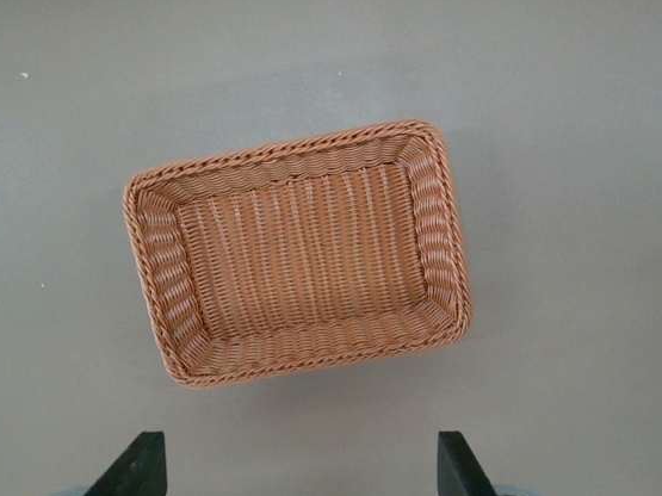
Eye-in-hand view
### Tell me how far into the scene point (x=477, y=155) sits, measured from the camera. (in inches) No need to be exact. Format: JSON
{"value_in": 21}

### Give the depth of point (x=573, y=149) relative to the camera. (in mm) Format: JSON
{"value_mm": 534}

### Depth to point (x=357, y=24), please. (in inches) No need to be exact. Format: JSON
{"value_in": 20}

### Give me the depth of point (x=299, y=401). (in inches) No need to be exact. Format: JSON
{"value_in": 22}

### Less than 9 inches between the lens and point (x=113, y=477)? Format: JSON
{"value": true}

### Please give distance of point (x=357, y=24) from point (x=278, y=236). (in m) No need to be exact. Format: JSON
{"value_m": 0.25}

